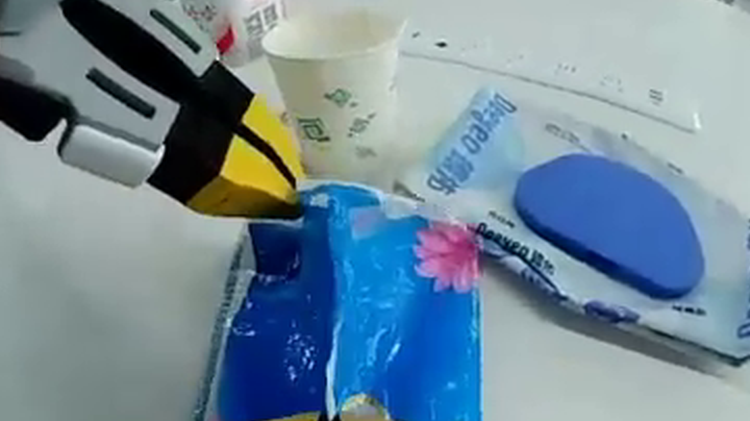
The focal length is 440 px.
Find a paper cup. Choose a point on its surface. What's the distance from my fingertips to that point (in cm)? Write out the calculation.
Where the fingertips would meet: at (355, 398), depth ≈ 12.8 cm
Paper cup: at (332, 63), depth ≈ 20.5 cm
Forward = object depth - fingertip depth = 20.5 - 12.8 = 7.7 cm
Right of the fingertips ≈ -0.5 cm
Down from the fingertips ≈ -13.1 cm
Total distance = sqrt(forward^2 + right^2 + down^2) = sqrt(7.7^2 + (-0.5)^2 + (-13.1)^2) = 15.2 cm
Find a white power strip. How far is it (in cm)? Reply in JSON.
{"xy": [559, 73], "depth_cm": 32.3}
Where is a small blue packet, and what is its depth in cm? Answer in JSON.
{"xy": [351, 299], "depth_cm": 14.8}
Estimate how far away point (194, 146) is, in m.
0.147
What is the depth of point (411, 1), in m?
0.483
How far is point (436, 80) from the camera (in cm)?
33.6
